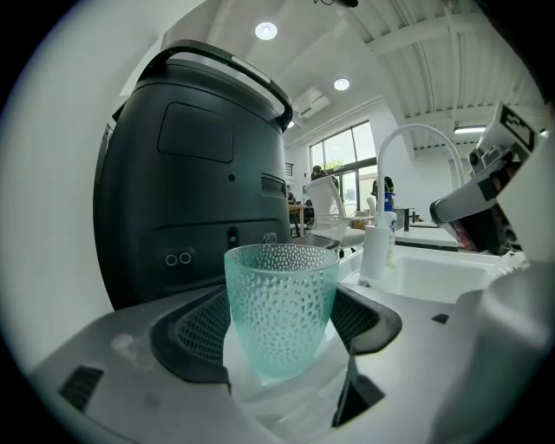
farther from viewpoint the cup at pixel column 283, row 294 vs the big dark bin at pixel column 195, row 164:
the big dark bin
3D distance between the cup at pixel column 283, row 294 and the big dark bin at pixel column 195, row 164:
27 cm
distant one of point column 299, row 130, point column 347, row 258:
point column 299, row 130
point column 345, row 199 or point column 193, row 159 farther away:
point column 345, row 199
depth of point column 239, row 224:
29 cm
which farther point column 212, row 126 vs point column 276, row 179:
point column 276, row 179
